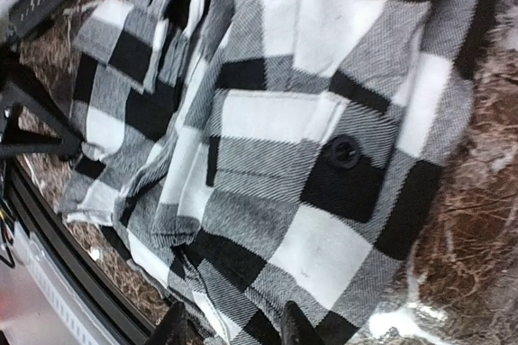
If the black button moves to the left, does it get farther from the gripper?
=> No
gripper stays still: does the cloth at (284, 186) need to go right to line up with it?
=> No
